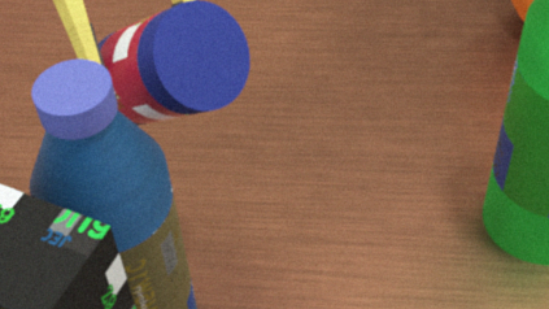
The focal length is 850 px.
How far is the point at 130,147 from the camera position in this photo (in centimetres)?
33.1

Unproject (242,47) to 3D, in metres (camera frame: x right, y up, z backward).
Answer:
(-0.014, 0.046, -0.365)

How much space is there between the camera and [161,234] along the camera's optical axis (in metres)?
0.36

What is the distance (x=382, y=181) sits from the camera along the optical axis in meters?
0.49

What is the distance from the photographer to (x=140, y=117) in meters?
0.38

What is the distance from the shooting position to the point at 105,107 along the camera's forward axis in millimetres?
311

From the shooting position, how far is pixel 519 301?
1.445ft

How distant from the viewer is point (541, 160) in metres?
0.40

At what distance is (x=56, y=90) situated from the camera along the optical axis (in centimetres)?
31.2

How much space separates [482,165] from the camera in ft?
1.64
